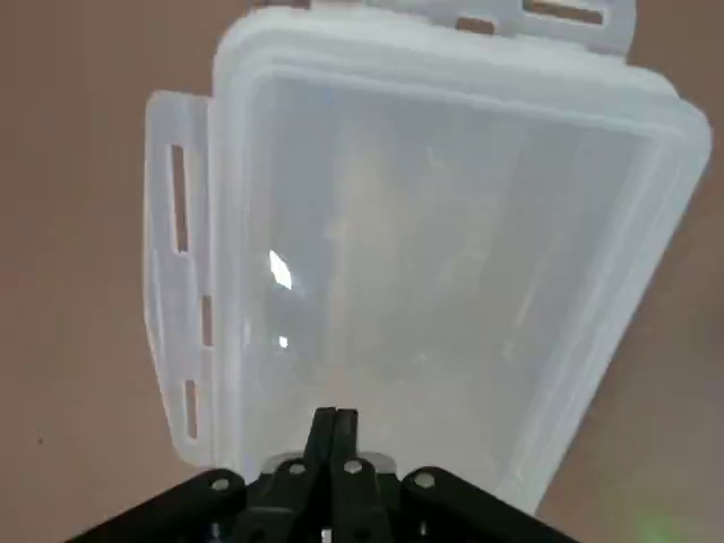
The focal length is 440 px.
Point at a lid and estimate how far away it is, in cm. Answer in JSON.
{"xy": [444, 208], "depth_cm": 23.5}
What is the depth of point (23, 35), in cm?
22.4
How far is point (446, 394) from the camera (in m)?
0.288
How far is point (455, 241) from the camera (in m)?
0.244
